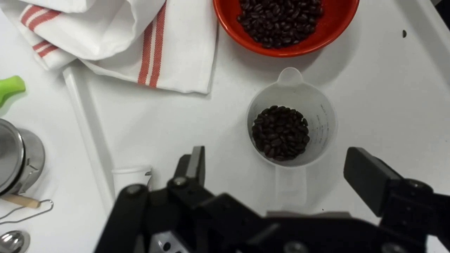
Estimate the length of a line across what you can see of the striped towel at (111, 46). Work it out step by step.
Actual span ≈ 23.1 cm
Edges: (31, 46), (214, 46)
Span in pixels = 214 - 31 = 183 px
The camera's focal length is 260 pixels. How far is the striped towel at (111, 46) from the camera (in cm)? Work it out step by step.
Distance from the camera = focal length · actual span / span in pixels = 260 · 23.1 / 183 = 32.8 cm
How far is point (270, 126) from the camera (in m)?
0.312
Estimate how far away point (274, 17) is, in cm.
33.8
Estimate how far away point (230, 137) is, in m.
0.332
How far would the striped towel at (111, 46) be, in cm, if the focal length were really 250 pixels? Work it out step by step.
Distance from the camera = focal length · actual span / span in pixels = 250 · 23.1 / 183 = 31.6 cm
